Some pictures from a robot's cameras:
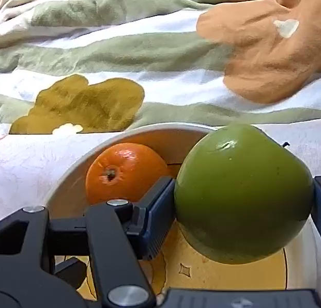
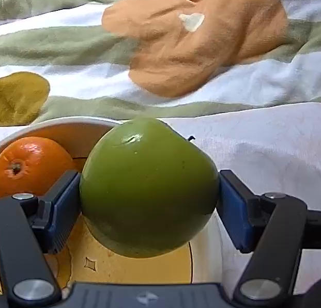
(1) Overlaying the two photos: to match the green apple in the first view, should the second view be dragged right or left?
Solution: right
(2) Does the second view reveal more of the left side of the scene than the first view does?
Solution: no
